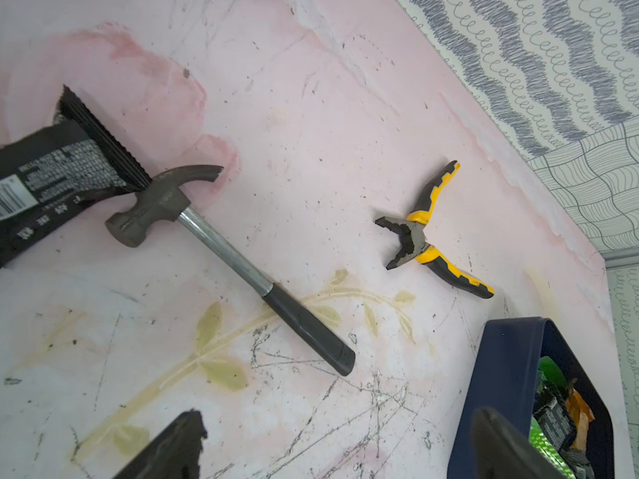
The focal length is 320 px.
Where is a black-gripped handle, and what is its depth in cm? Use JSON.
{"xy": [283, 302], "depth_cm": 19.9}
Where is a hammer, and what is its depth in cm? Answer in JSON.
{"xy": [163, 203], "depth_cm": 16.6}
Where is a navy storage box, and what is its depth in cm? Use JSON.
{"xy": [518, 340], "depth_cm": 31.0}
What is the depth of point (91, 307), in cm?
15.1
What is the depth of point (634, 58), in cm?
41.9
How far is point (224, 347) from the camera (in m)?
0.18
